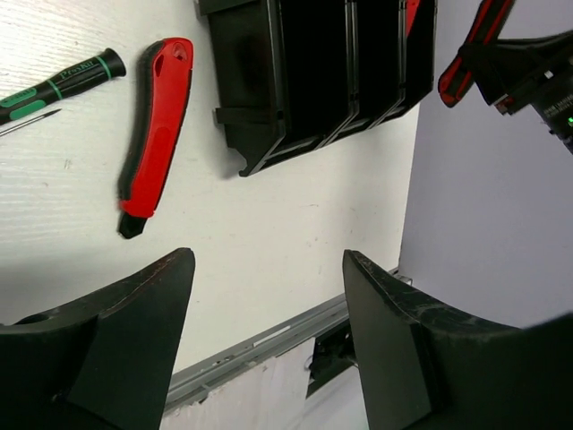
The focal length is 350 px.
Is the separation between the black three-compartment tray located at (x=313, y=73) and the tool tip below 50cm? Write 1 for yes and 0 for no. 1
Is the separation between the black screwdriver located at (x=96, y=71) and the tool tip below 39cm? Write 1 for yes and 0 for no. 1
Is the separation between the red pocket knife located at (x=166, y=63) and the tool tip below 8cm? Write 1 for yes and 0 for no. 0
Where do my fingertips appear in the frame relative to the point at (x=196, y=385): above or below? above
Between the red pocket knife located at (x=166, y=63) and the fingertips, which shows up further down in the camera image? the fingertips
